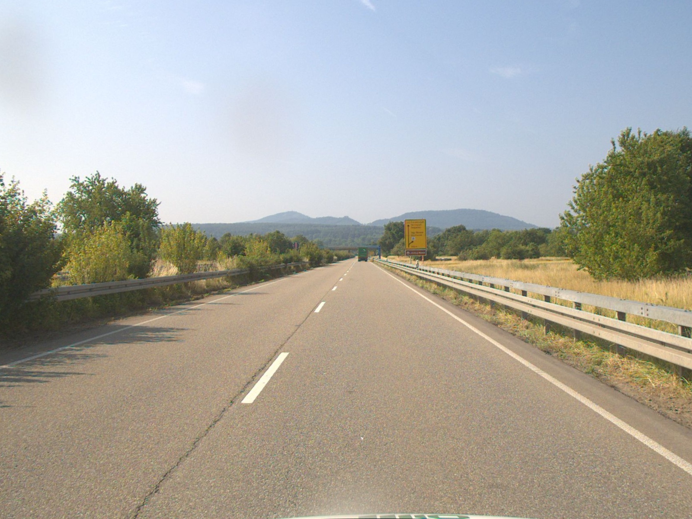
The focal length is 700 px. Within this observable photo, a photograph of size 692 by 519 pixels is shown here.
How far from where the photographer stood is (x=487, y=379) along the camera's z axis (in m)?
8.62

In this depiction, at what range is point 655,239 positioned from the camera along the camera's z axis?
40288 mm

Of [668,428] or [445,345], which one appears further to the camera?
[445,345]

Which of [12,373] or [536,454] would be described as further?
[12,373]

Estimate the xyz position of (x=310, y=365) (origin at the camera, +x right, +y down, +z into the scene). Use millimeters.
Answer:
(-489, 1417, 9830)

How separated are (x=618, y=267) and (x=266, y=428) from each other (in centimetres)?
3313

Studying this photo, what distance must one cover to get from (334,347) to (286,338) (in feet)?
4.41

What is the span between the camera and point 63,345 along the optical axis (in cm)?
1203

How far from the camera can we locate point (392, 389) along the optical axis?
317 inches

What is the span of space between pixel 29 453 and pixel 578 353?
8616mm

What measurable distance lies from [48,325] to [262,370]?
7103mm

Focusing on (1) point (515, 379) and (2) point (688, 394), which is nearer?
(2) point (688, 394)

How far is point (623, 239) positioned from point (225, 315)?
1028 inches

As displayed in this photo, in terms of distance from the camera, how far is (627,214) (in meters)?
37.1

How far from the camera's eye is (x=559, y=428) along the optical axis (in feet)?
20.2

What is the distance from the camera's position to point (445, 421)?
21.4 ft

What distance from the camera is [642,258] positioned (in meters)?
33.5

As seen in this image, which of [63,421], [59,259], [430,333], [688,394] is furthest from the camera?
[59,259]

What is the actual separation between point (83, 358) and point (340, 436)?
586 cm

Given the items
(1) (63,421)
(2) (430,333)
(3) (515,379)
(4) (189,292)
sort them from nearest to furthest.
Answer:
(1) (63,421), (3) (515,379), (2) (430,333), (4) (189,292)

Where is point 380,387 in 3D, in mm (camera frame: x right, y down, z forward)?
(407, 1445, 8250)

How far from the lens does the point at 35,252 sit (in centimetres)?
1340

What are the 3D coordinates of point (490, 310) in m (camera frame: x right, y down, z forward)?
(4.13, 1.40, 19.85)
